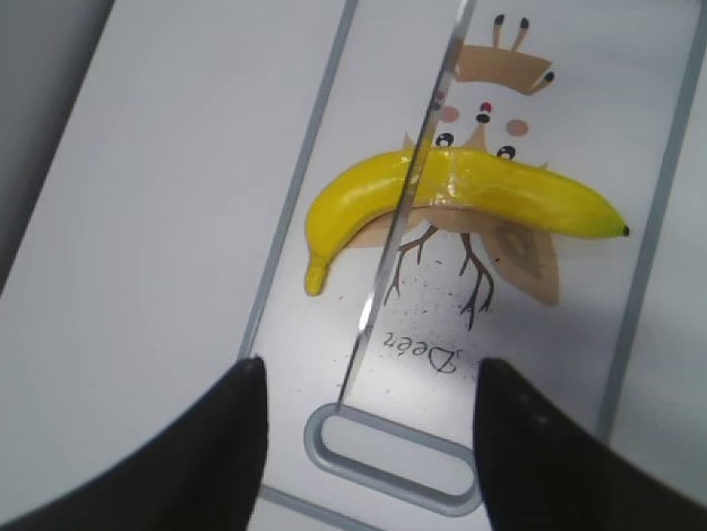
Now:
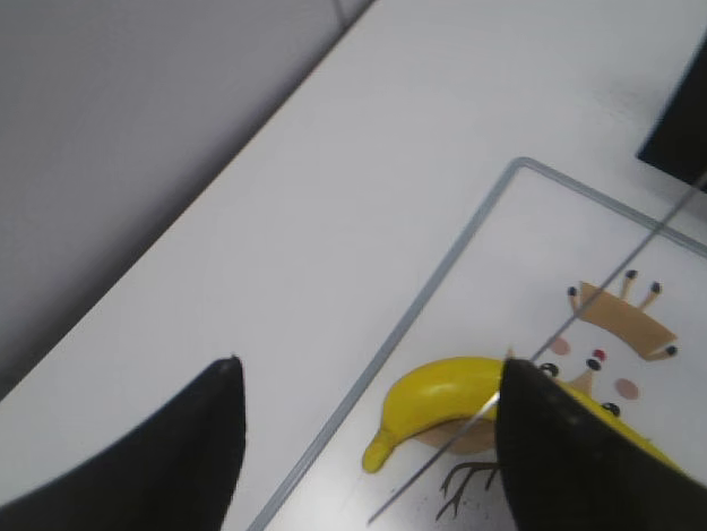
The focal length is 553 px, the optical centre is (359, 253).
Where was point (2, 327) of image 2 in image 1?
out of view
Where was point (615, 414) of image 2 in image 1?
[511, 156]
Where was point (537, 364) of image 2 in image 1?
[433, 138]
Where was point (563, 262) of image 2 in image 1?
[431, 31]
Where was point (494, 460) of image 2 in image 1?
[418, 237]
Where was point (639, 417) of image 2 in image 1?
[531, 148]
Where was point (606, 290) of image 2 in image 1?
[479, 44]
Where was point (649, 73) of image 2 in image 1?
out of view
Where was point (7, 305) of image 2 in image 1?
out of view
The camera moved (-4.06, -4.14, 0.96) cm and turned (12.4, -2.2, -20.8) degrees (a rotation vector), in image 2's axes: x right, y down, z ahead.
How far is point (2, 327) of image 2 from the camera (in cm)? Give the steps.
In image 1: out of view, so can't triangulate
Depth by eye ≈ 38.2 cm
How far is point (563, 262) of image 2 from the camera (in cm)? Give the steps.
In image 1: (431, 31)
Lens distortion: small
With the camera's turn undone = (431, 31) rotated by (-12.4, 2.2, 20.8) degrees = (498, 198)
Parallax in x = 498 - 563 = -65 px
Pixels from centre = 498 - 359 = 139 px
Depth = (focal length × move right - pixels from centre × move ahead) / parallax = (553 × (-4.06) - 139 × 0.96) / (-65) = (-2245.18 - 133.44) / (-65) = -2378.62 / (-65) = 36.6 cm
